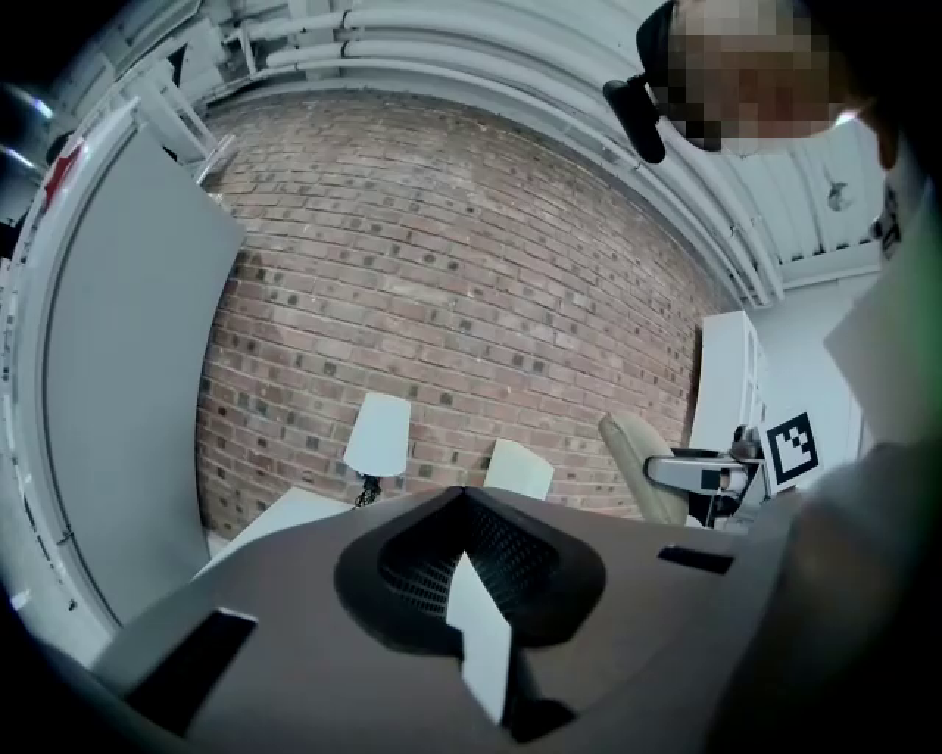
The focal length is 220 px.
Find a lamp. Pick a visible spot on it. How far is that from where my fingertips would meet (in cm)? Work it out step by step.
Where the fingertips would meet: at (484, 477), depth ≈ 11.0 cm
Lamp: at (377, 448), depth ≈ 48.2 cm
Ahead = object depth − fingertip depth = 48.2 − 11.0 = 37.2 cm
Right of the fingertips ≈ -22.1 cm
Down from the fingertips ≈ 11.6 cm
Total distance = √(ahead² + right² + down²) = √(37.2² + (-22.1)² + 11.6²) = 44.8 cm
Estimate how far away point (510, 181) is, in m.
0.741
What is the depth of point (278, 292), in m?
0.569
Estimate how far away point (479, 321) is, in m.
0.709
